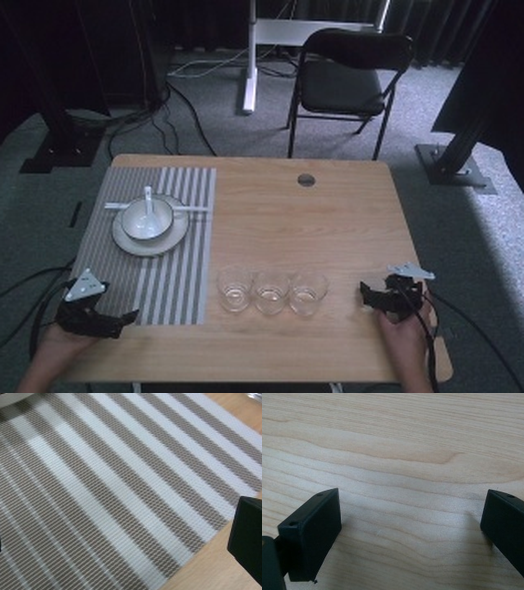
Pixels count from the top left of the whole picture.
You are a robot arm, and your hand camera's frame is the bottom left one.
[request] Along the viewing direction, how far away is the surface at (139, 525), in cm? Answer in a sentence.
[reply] The estimated depth of the surface at (139, 525) from the camera is 14.8 cm.
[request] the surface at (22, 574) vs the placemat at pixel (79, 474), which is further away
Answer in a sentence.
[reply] Between the placemat at pixel (79, 474) and the surface at (22, 574), the one that lies farther from the camera is the placemat at pixel (79, 474).
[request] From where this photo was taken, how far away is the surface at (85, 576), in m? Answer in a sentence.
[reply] The camera is separated from the surface at (85, 576) by 0.127 m.
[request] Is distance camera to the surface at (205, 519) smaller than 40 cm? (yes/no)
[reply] yes
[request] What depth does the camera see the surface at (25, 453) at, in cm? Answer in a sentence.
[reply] The surface at (25, 453) is at a depth of 15.7 cm.
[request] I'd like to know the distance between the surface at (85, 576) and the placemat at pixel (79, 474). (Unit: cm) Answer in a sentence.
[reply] The Euclidean distance from the surface at (85, 576) to the placemat at pixel (79, 474) measures 6.6 cm.
